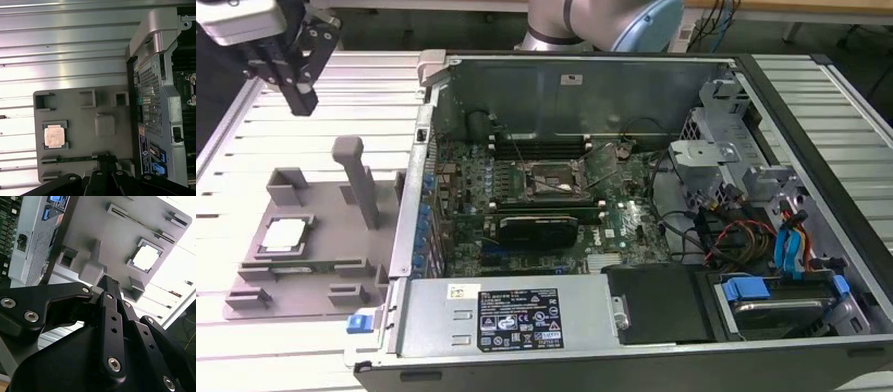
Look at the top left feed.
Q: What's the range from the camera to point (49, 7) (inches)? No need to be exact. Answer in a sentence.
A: Point (49, 7) lies at roughly 15 in from the camera.
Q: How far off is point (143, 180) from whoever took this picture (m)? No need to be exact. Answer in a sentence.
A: Point (143, 180) appears at a camera distance of 0.10 m.
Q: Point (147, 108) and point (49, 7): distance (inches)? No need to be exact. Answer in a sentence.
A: A straight line from point (147, 108) to point (49, 7) would be 13 in long.
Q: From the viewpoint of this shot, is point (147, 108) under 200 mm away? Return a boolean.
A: False
